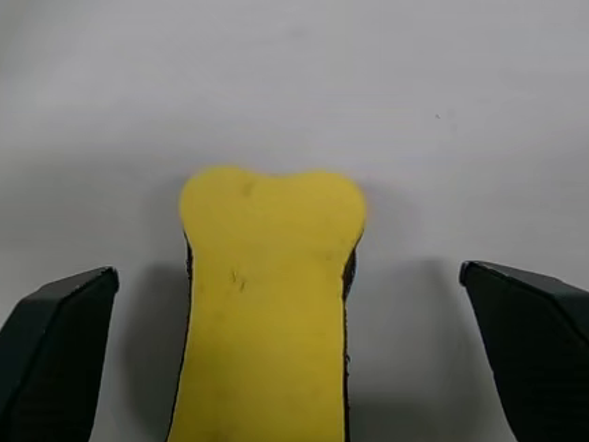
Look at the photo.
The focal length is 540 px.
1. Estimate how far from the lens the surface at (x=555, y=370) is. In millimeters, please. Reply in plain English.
The estimated depth of the surface at (x=555, y=370) from the camera is 78 millimeters.
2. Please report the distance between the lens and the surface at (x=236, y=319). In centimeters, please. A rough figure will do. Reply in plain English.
Looking through the camera, the surface at (x=236, y=319) is about 9 centimeters away.
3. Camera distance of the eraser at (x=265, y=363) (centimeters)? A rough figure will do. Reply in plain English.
From the viewpoint of this photo, the eraser at (x=265, y=363) is 9 centimeters away.
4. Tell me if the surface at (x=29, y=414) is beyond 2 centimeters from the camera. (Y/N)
Y
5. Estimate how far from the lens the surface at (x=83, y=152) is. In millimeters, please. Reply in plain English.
From the viewpoint of this photo, the surface at (x=83, y=152) is 131 millimeters away.
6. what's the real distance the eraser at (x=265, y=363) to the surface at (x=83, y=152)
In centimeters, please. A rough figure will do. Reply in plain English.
Going straight from the eraser at (x=265, y=363) to the surface at (x=83, y=152) covers 8 centimeters.
